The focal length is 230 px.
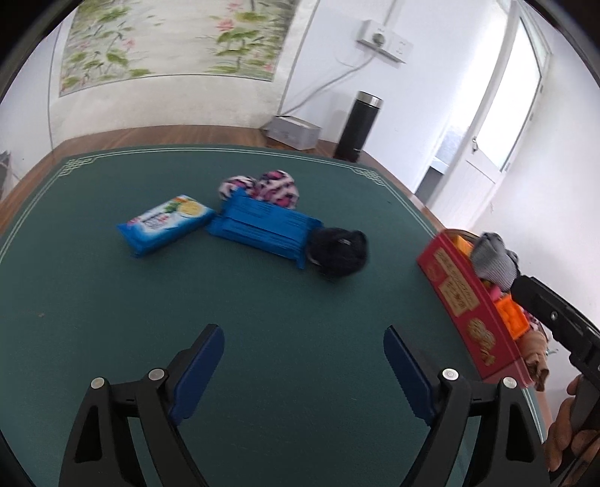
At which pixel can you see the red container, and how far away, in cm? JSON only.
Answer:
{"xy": [465, 295], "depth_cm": 23.3}

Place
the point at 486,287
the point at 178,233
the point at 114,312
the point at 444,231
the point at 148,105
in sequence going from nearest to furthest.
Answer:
the point at 114,312, the point at 178,233, the point at 486,287, the point at 444,231, the point at 148,105

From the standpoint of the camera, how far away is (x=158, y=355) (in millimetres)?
131

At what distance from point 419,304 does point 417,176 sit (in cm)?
83.6

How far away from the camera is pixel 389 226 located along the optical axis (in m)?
0.356

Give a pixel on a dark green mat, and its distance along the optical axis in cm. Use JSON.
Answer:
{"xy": [261, 299], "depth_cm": 19.3}

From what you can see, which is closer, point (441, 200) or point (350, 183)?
point (350, 183)

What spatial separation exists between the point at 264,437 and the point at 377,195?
0.440 m

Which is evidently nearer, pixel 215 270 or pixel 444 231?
pixel 215 270

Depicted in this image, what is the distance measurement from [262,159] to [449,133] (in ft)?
2.824

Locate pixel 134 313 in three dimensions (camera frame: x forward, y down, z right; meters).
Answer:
(0.143, 0.039, -0.133)

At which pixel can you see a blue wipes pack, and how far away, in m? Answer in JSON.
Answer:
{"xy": [165, 224], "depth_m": 0.186}

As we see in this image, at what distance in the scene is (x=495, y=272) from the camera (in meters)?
0.206

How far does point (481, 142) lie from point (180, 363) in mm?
1190

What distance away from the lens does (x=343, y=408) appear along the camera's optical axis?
0.145m

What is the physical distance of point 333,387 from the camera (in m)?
0.155

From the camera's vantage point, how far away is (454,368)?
0.636 feet

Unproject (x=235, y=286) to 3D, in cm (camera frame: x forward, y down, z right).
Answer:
(19.4, 2.0, -5.9)

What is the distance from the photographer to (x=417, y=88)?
558 mm

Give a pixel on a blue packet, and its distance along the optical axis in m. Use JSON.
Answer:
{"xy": [263, 228], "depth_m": 0.219}

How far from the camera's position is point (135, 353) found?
0.124m

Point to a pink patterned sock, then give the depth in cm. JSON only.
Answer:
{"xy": [259, 188], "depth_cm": 24.4}
